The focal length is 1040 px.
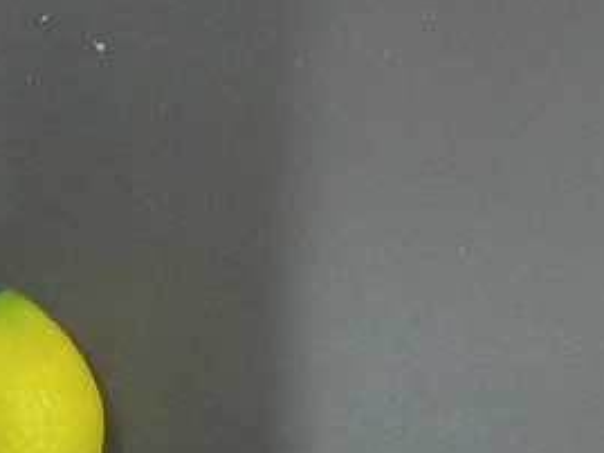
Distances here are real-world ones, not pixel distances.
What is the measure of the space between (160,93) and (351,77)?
0.061 metres

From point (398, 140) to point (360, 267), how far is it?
0.044 m

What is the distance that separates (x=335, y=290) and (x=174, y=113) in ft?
0.254

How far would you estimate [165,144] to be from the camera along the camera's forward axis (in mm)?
340

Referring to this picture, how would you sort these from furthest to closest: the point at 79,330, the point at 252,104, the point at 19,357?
the point at 79,330 → the point at 252,104 → the point at 19,357

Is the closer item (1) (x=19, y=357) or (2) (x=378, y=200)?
(1) (x=19, y=357)

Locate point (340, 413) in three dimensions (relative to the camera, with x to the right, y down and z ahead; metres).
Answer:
(0.013, 0.061, 0.351)

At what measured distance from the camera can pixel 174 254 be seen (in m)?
0.347

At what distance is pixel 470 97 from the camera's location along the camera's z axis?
1.065ft

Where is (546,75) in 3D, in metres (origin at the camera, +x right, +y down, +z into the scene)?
(0.077, -0.048, 0.320)

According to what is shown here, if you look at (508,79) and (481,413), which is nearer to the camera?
(508,79)

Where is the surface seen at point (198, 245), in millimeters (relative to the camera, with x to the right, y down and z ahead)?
(-33, 6, 345)

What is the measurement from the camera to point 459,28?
1.052ft

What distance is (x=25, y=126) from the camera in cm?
34.5

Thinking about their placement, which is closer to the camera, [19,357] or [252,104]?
[19,357]

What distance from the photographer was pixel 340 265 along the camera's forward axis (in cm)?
34.1

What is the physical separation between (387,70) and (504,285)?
7.9cm

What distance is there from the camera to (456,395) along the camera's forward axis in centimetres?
34.5

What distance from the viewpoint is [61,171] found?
346mm

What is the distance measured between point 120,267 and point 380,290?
0.278ft

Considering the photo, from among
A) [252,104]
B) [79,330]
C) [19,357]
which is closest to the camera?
[19,357]

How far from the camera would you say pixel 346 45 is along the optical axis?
0.326 meters

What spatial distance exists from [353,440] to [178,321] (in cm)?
6.9
